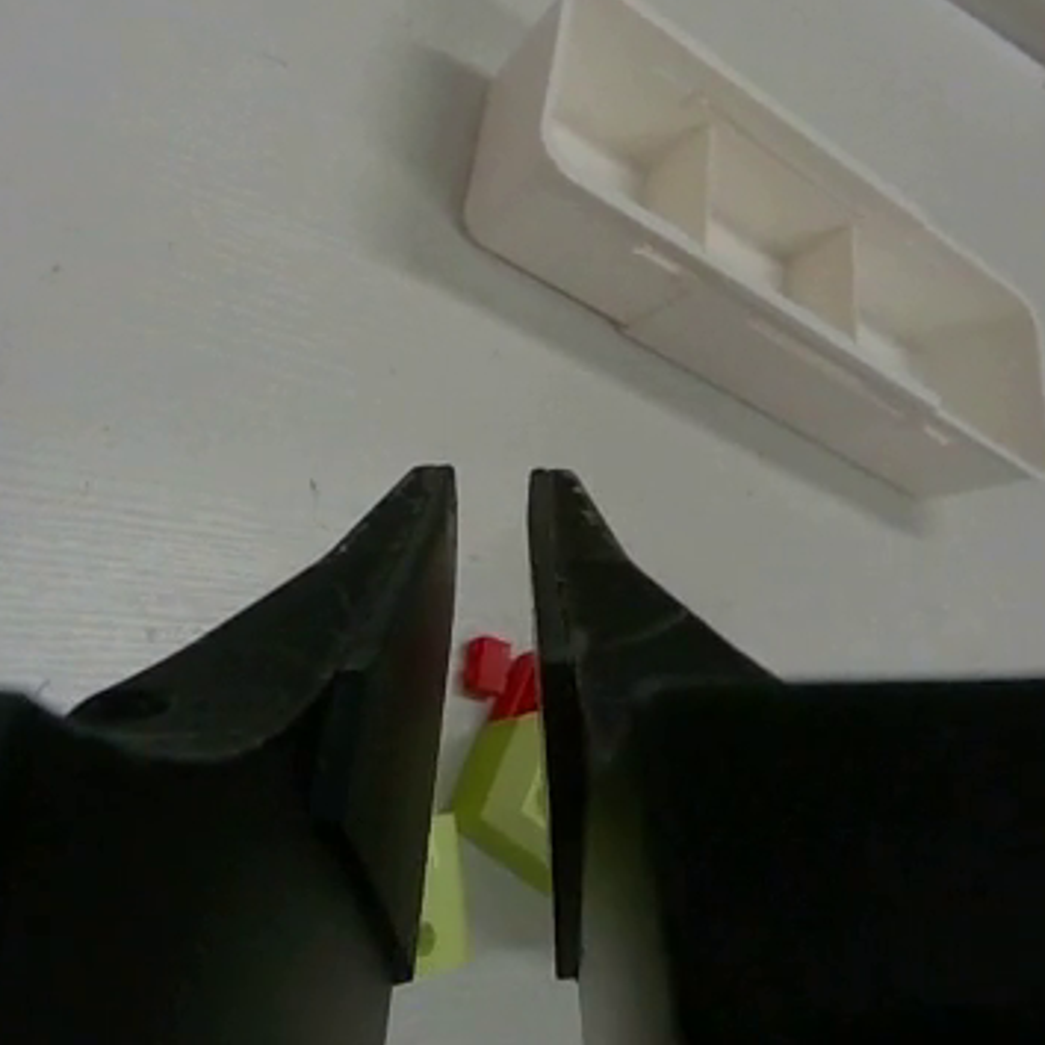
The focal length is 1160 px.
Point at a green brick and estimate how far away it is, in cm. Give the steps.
Location: (503, 774)
Endpoints: (493, 725), (505, 866)
Apparent size = sqrt((505 - 493)^2 + (866 - 725)^2) = 142 px
True size ≈ 3.8 cm
Distance = focal length * true size / apparent size = 1160 * 3.8 / 142 = 31.0 cm
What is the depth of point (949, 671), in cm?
49.4
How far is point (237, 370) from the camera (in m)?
0.333
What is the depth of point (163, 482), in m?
0.307
